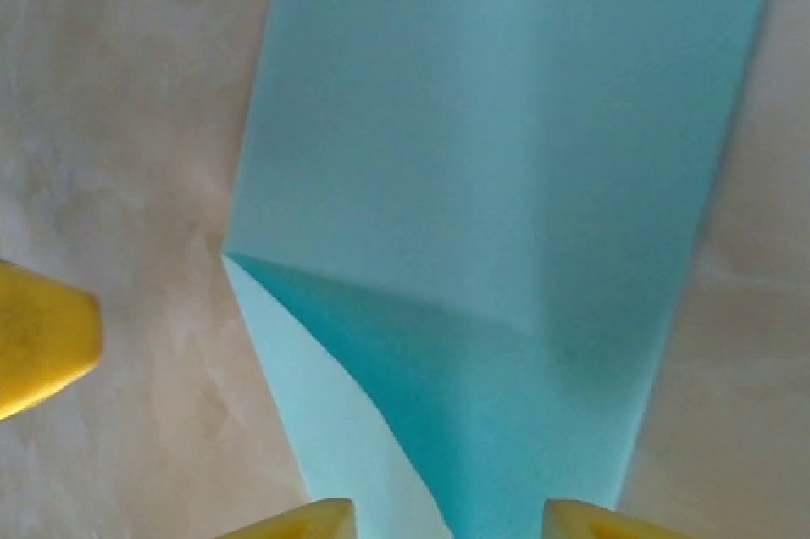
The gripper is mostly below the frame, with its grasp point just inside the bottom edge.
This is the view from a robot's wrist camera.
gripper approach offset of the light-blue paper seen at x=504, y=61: 4 centimeters.
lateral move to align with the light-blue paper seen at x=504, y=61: 1 centimeter to the right.
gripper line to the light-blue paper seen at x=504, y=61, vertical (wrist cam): 6 centimeters up.
